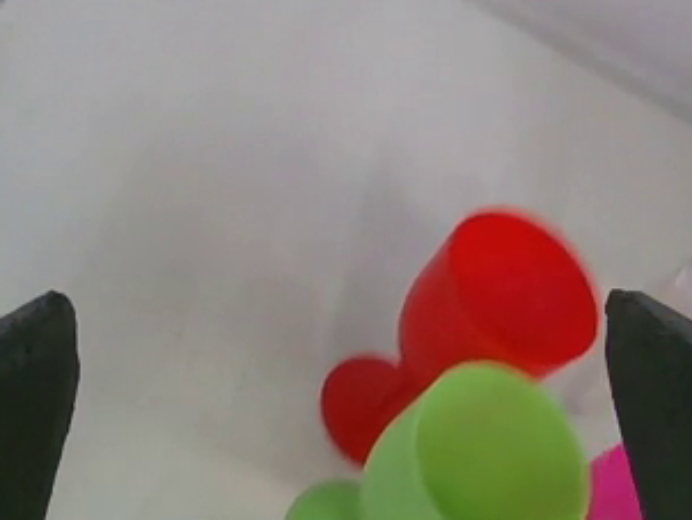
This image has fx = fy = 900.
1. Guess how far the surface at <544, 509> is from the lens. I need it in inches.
about 15.5 inches
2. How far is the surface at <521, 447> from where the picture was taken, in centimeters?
about 40.8 centimeters
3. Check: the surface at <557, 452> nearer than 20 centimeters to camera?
nope
